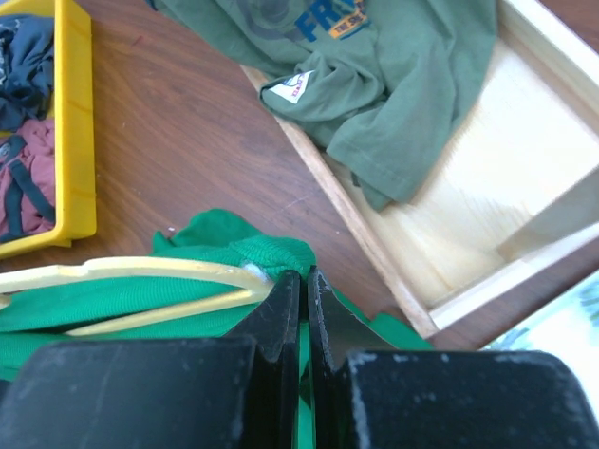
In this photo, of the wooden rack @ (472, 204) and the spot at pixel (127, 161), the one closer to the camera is the wooden rack @ (472, 204).
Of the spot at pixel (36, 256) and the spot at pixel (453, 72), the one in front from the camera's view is the spot at pixel (453, 72).
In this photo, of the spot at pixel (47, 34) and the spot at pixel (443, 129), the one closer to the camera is the spot at pixel (443, 129).
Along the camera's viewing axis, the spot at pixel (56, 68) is 0.483 meters out.
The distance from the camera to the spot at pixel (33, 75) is 0.557 meters.
